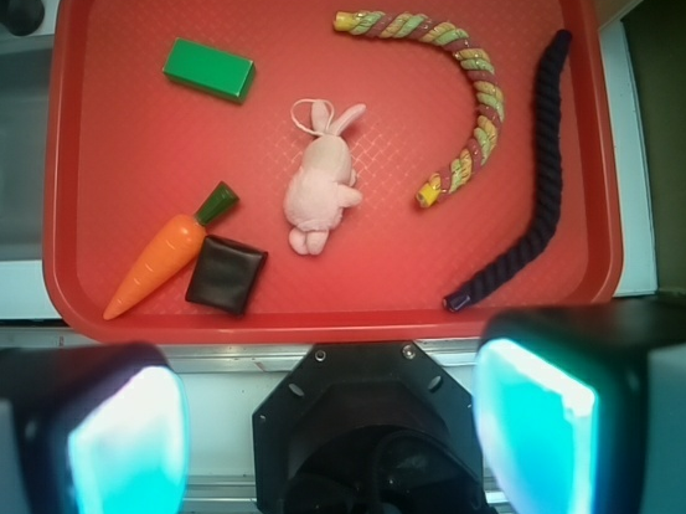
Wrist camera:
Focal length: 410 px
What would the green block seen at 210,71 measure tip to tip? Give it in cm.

6.3 cm

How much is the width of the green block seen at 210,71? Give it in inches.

1.2 in

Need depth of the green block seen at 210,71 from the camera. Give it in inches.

11.2 in

